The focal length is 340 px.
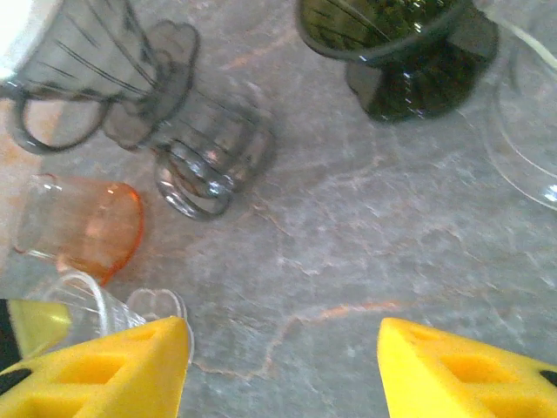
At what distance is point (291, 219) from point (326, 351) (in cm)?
9.6

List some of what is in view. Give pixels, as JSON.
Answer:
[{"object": "orange cup", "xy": [83, 226]}]

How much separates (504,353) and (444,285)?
0.132 m

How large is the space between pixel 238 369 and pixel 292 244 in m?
0.100

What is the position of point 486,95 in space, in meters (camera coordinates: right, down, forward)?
(0.126, -0.068, 0.208)

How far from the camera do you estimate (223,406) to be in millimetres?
245

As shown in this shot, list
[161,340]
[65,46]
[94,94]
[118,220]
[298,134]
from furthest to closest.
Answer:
[118,220], [298,134], [94,94], [65,46], [161,340]

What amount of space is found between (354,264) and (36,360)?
0.183m

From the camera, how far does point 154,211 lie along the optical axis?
0.350 metres

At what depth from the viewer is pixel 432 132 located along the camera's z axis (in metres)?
0.220

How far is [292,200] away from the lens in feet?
0.863

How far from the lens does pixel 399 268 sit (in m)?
0.208

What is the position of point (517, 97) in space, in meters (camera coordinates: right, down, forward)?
(0.138, -0.064, 0.198)

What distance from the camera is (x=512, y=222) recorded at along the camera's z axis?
183 mm

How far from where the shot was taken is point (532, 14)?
8.16 inches

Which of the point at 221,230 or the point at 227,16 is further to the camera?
the point at 227,16

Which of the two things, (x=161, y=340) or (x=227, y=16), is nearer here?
(x=161, y=340)

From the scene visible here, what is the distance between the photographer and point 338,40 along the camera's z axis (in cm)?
20.7
